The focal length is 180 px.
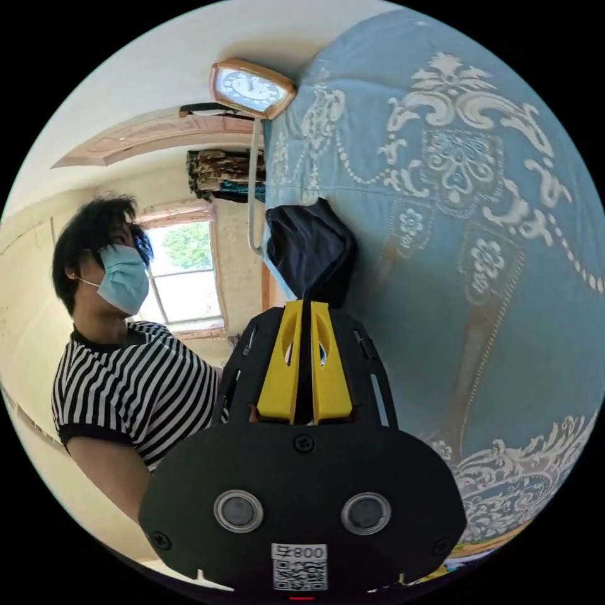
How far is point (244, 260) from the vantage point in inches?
94.38

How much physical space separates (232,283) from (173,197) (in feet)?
4.875

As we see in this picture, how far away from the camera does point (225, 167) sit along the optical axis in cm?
113.0

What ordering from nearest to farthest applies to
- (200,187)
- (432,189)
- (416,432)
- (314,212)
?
(432,189)
(416,432)
(314,212)
(200,187)

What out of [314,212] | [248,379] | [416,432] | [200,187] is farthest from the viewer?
[200,187]

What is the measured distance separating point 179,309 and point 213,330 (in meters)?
0.729

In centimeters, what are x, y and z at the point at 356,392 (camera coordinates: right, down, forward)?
(2.1, 3.4, 6.4)

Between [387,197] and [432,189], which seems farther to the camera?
[387,197]

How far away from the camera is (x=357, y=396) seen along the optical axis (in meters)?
0.063

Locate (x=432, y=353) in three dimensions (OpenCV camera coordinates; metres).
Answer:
(0.130, 0.046, 0.146)

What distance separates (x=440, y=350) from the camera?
138 millimetres

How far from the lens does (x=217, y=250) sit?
7.255 feet

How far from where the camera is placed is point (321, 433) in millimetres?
47

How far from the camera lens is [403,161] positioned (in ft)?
0.434

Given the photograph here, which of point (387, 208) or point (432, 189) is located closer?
point (432, 189)

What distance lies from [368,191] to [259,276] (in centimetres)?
251.9

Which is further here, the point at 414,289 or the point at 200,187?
the point at 200,187

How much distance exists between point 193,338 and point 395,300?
3.335 m

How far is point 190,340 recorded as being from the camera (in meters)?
2.776

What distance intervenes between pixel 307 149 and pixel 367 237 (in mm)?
279

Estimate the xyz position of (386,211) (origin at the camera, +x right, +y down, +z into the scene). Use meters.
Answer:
(0.096, -0.112, 0.176)

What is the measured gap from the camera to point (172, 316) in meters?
2.653

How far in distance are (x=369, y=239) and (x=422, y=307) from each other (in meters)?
0.110
